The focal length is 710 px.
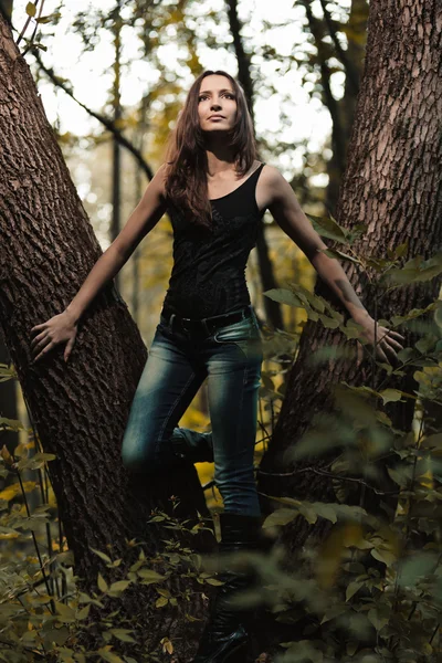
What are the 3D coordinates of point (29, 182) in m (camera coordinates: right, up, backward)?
(-0.79, 0.61, -2.91)

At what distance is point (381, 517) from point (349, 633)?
1.63 feet

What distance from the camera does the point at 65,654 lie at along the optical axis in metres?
2.03

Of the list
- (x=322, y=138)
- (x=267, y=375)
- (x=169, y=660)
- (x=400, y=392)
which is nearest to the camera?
(x=400, y=392)

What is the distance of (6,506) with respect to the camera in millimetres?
2637

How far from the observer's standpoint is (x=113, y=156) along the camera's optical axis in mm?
12781

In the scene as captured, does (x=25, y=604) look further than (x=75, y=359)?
No

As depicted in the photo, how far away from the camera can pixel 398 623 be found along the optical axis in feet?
7.55

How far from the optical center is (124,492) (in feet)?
9.43

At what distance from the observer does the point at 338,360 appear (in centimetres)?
302

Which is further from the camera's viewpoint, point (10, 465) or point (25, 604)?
point (10, 465)

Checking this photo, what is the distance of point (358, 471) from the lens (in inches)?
112

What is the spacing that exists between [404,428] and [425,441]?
89 centimetres

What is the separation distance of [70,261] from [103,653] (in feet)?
5.13

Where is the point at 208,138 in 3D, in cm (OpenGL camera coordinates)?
(-6, 84, -310)

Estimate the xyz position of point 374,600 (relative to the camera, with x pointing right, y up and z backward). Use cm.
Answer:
(50, -88, -231)

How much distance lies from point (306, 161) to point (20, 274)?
4.81 meters

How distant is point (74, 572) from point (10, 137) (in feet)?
6.01

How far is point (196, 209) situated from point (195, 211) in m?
0.02

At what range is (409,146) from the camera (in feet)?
9.73

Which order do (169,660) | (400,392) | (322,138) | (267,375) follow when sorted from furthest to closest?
(322,138), (267,375), (169,660), (400,392)

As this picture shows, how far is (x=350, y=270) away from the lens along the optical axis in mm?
3061

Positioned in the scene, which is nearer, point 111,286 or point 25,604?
point 25,604
